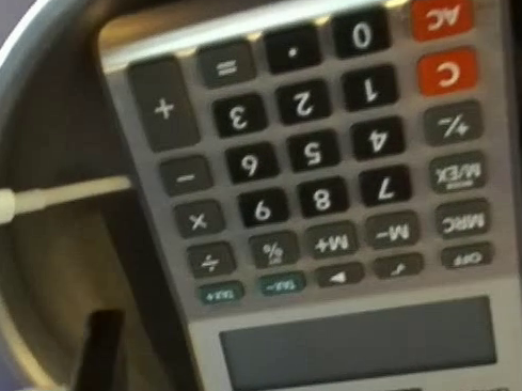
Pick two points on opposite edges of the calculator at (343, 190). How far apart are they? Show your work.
Real span ≈ 10.3 cm
Edge pixels: (145, 209), (519, 174)
Span in pixels = sqrt((519 - 145)^2 + (209 - 174)^2) = 376 px
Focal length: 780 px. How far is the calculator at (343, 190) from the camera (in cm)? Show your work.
Depth = focal length * real span / span in pixels = 780 * 10.3 / 376 = 21.4 cm
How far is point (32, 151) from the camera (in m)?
0.211
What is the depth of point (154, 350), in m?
0.275
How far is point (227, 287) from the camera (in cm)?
23.8
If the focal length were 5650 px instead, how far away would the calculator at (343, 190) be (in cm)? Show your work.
Depth = focal length * real span / span in pixels = 5650 * 10.3 / 376 = 154.8 cm
